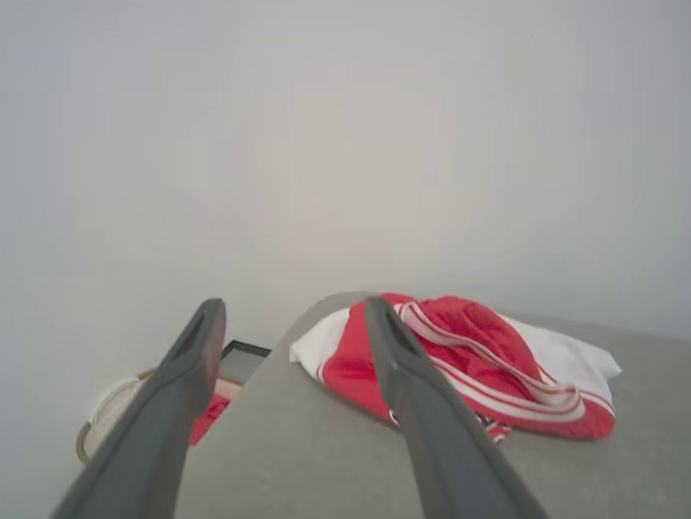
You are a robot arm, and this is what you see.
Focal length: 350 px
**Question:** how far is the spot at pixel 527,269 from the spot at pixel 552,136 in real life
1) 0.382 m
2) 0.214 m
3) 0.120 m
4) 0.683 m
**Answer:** 2

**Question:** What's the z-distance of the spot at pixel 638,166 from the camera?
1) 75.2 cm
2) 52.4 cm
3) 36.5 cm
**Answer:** 2

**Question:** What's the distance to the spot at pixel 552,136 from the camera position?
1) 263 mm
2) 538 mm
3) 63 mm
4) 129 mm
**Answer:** 2

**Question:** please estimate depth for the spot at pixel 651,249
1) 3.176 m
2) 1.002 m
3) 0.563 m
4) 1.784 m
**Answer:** 3

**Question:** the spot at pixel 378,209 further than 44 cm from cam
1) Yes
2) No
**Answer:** 1

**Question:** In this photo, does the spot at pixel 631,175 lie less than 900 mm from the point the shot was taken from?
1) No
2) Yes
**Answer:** 2

